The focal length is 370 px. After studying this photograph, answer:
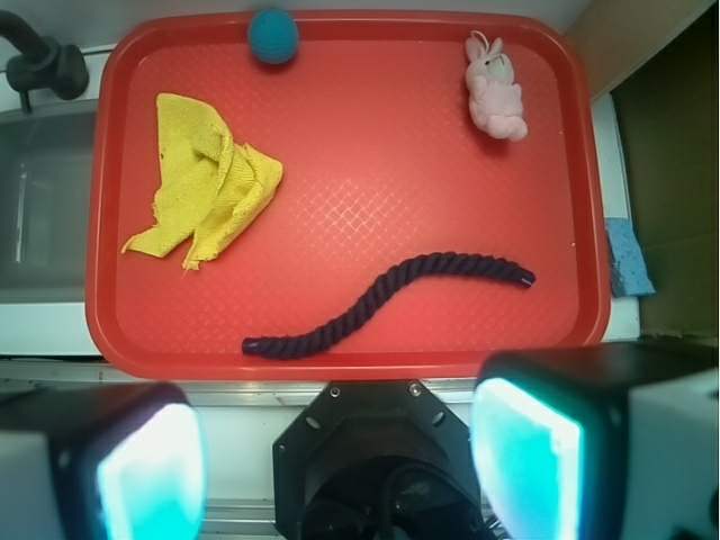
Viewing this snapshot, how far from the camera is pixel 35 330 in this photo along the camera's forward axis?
11.28 inches

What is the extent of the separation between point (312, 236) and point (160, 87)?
0.182 meters

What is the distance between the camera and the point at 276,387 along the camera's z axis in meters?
0.284

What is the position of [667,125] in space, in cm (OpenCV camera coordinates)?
(25.8, -11.9, 26.6)

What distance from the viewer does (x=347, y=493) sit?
0.649 ft

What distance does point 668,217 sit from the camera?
27.3 centimetres

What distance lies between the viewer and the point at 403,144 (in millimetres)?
301

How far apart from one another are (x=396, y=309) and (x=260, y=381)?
0.390 ft

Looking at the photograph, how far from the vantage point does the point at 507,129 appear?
10.58 inches

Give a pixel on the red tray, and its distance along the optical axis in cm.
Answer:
[338, 363], 27.2 cm

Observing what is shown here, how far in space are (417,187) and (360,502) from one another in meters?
0.225

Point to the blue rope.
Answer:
(376,295)

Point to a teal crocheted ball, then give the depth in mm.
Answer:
[273, 34], 277 mm

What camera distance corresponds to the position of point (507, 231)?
296 millimetres

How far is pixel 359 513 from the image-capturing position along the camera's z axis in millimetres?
195

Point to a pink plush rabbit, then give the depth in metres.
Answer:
[496,91], 0.272 metres

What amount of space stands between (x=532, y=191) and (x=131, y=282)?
1.088ft

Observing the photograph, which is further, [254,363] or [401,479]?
[254,363]

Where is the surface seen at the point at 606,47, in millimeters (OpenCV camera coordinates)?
(208, -179, 266)

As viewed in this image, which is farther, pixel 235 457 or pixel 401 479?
pixel 235 457

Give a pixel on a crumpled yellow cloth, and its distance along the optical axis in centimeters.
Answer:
(203, 190), 28.1 centimeters
